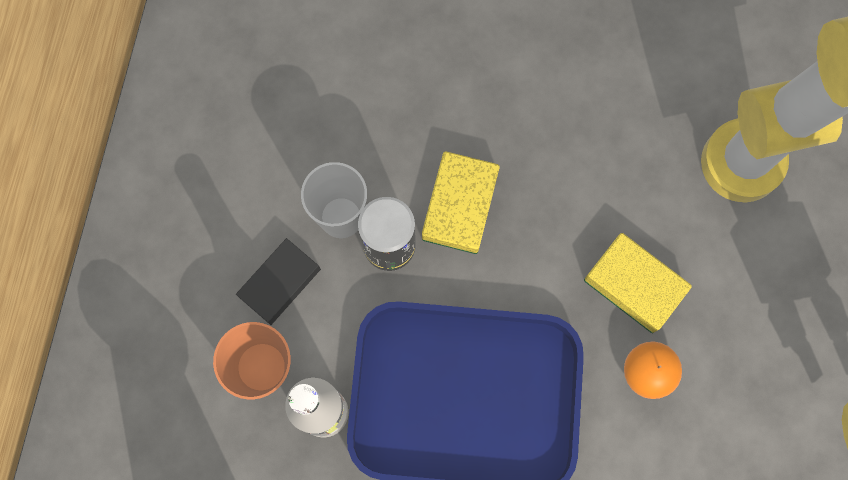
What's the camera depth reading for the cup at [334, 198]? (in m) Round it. 1.4 m from the camera.
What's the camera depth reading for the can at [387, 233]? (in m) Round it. 1.2 m from the camera.
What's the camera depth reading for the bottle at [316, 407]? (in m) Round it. 1.1 m from the camera.
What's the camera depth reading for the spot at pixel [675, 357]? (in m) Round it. 1.3 m from the camera.
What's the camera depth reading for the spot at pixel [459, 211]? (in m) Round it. 1.3 m from the camera.
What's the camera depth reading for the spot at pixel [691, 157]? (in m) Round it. 1.4 m from the camera.
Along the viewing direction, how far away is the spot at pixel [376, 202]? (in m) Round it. About 1.2 m.
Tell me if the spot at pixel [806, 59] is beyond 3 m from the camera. No.
